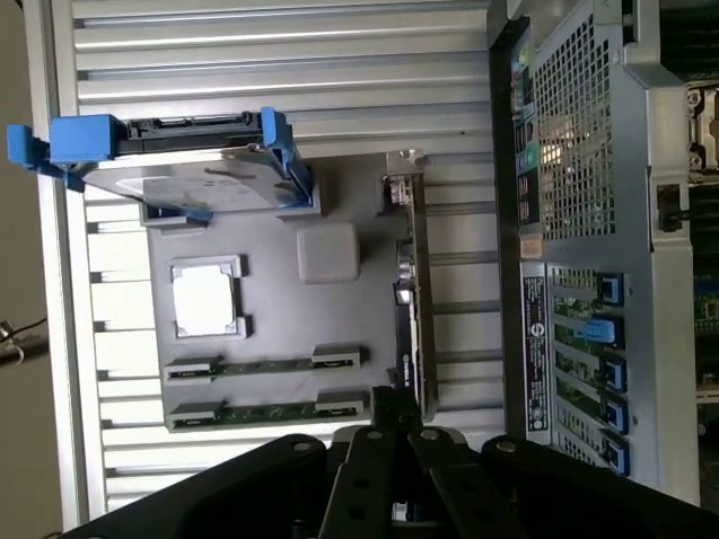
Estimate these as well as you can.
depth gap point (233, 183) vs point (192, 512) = 16.7 centimetres.
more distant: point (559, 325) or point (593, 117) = Point (559, 325).
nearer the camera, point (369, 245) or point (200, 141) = Point (200, 141).
